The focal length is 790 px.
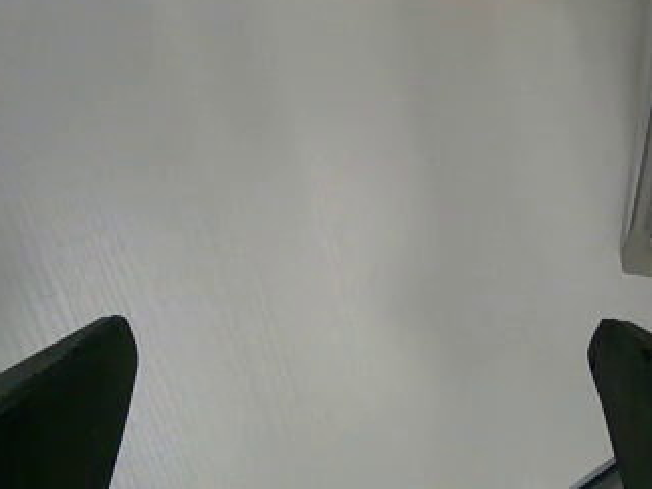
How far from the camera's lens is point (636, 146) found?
52.8 cm

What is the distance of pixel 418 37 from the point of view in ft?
1.423

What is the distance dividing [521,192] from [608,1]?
0.152m

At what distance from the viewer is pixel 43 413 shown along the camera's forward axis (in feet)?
0.360

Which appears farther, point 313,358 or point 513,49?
point 513,49

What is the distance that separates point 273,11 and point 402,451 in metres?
0.244

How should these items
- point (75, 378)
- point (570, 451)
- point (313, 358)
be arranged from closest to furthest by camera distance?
point (75, 378), point (313, 358), point (570, 451)

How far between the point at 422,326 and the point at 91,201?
7.54 inches

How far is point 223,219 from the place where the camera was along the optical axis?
1.243ft

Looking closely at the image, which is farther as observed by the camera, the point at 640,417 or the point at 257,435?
the point at 257,435

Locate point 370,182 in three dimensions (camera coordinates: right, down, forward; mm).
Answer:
(24, -33, 420)

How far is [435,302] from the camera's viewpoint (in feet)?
1.456

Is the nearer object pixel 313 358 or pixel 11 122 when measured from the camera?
pixel 11 122

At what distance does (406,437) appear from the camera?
0.435 meters

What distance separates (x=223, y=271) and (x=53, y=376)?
0.266 metres

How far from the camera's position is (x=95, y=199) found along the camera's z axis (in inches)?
13.76

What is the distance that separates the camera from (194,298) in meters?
0.373

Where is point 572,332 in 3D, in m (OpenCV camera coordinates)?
(0.159, 0.057, 0.500)

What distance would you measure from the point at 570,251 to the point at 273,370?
0.217 meters

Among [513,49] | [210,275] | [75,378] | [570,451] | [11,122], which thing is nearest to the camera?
[75,378]

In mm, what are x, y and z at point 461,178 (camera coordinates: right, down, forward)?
(78, -38, 451)

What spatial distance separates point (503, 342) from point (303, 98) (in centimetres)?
19.2

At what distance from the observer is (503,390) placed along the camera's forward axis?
0.471 m
